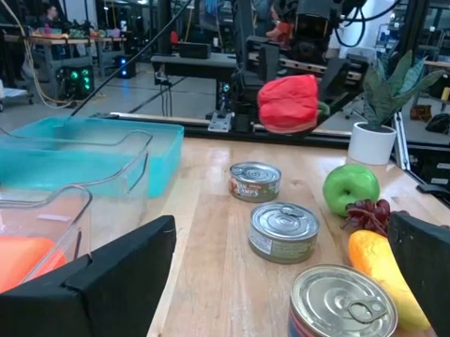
Prompt: If the teal plastic tray at (54, 158) were knocked straight sideways toward the farther of the photo's left and right edges, which edge would it head for, left or right?
Response: right

Prompt: Would a gripper entering from the left border of the photo reach the teal plastic tray at (54, 158) sooner than one entering from the right border?
Response: yes

